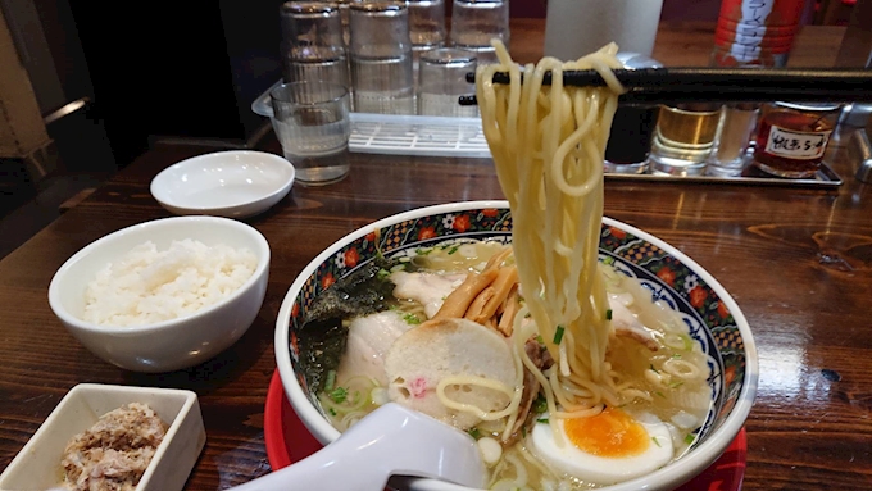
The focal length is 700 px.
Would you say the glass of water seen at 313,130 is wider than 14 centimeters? No
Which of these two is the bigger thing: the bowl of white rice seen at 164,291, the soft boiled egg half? The bowl of white rice
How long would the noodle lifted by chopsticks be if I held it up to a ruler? 14.5 centimeters
